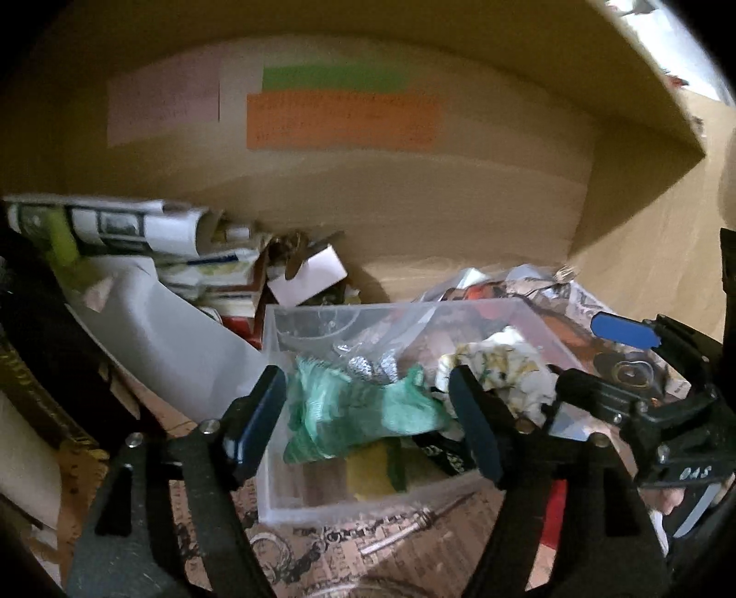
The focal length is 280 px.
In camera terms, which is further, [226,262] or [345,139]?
[345,139]

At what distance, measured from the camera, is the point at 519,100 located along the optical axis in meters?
0.258

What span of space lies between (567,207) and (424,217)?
0.270 meters

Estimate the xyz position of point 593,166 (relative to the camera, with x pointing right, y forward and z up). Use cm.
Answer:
(38.3, 32.6, 22.3)

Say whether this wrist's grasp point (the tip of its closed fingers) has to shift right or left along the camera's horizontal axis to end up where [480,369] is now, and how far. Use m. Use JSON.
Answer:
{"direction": "right", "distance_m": 0.083}

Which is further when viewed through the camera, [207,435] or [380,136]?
[380,136]

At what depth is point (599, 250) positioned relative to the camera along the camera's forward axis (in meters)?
0.355

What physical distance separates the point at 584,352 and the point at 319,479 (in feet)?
1.205

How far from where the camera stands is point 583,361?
29.0 cm

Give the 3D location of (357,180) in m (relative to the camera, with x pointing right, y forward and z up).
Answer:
(-0.012, 0.289, 0.128)

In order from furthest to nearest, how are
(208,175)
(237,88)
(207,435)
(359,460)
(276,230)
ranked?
(276,230) > (208,175) > (237,88) > (359,460) > (207,435)

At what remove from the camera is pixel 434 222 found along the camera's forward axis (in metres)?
0.340

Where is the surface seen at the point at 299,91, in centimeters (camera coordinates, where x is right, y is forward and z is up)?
(-6.8, 21.9, 20.3)

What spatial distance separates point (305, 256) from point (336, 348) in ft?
0.307

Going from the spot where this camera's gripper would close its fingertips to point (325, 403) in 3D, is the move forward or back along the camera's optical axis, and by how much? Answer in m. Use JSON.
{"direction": "forward", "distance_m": 0.034}

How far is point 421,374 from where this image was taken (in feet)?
0.610

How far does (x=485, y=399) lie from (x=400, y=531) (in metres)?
0.140

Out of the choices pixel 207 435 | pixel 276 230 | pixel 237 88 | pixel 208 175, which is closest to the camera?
pixel 207 435

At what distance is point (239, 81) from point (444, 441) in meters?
0.357

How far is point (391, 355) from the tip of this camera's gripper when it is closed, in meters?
0.104

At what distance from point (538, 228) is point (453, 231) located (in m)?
0.163

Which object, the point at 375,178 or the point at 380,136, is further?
the point at 375,178

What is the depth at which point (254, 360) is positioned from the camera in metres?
0.235

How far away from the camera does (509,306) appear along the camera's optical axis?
10.81 inches

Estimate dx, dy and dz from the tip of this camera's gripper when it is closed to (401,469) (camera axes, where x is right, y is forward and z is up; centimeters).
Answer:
(2.0, 1.6, -6.9)

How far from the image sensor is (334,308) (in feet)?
0.747

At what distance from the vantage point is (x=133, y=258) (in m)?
0.148
